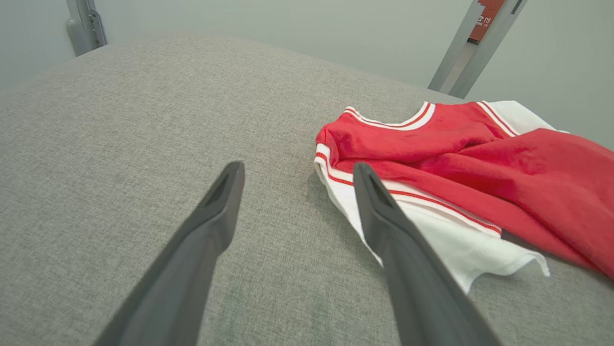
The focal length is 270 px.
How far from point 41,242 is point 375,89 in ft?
1.163

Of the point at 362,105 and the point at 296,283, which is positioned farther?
the point at 362,105

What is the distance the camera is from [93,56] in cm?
30.1

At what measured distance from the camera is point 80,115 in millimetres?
217

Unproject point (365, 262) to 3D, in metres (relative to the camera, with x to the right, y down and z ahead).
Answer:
(0.037, 0.057, 0.178)

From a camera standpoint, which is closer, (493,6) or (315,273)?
(315,273)

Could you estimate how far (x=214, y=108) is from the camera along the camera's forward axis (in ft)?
0.826

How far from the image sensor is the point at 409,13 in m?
0.590

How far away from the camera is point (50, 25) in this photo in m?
0.555

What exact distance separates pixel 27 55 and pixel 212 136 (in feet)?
2.209

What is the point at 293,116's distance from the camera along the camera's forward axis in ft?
0.874

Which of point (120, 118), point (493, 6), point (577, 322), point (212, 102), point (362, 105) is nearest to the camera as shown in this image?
point (577, 322)

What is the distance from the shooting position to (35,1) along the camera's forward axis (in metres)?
0.504

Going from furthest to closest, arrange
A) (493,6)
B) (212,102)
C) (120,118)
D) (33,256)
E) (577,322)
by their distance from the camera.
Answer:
(493,6)
(212,102)
(120,118)
(577,322)
(33,256)

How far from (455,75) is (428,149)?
0.562 meters

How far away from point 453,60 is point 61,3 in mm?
957

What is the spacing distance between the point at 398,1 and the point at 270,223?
0.615 metres

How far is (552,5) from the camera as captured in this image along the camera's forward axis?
0.530 metres

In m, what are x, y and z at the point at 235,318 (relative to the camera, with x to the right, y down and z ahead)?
(-0.038, 0.077, 0.145)

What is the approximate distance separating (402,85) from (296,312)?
0.342 m

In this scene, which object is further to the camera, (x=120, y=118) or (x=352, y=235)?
(x=120, y=118)

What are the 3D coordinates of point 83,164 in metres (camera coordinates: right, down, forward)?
(-0.164, -0.006, 0.185)

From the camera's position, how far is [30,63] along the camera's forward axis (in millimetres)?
543
